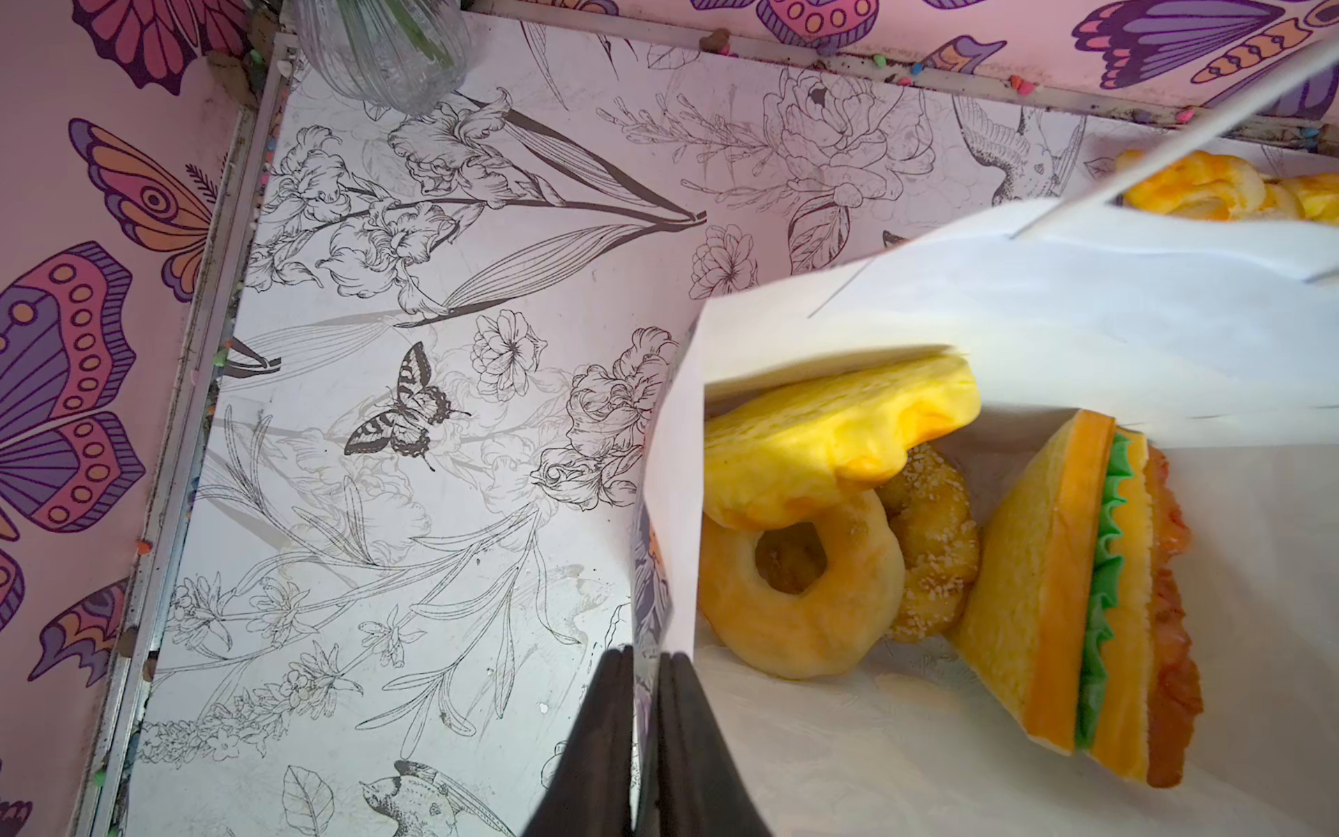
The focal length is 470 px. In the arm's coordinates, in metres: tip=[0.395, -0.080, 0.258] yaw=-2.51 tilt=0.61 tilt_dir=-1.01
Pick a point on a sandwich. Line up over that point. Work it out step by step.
Sandwich: pixel (1071, 637)
Spot straight below the gripper: (636, 535)
Gap right in the image ~ 0.153 m
Gap up in the image ~ -0.016 m
Image right, in the arm's axes = (cos(yaw), sin(yaw)) = (cos(-2.51), sin(-2.51)) = (-0.807, -0.590)
Image up, in the arm's axes = (-sin(yaw), cos(yaw)) = (0.590, -0.807)
Move = gap right * image right + gap up * image up = 0.153 * (-0.807, -0.590) + (-0.016) * (0.590, -0.807) = (-0.133, -0.077) m
New position = tip + move = (0.395, -0.080) + (-0.133, -0.077) = (0.262, -0.157) m
Length of the move = sqrt((-0.133)**2 + (-0.077)**2) = 0.154 m
Lined up before the move (within 0.02 m)? 0.154 >= 0.02, so no
